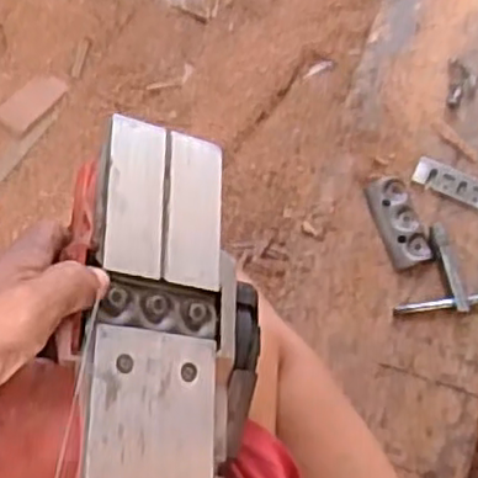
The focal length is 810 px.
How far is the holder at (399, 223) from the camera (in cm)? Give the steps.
Endpoints: (380, 177), (417, 264)
Real span ~ 7.9 cm
Span in the image = sqrt((417 - 380)**2 + (264 - 177)**2) = 95 px
Depth = focal length * real span / span in the image = 810 * 7.9 / 95 = 67.4 cm
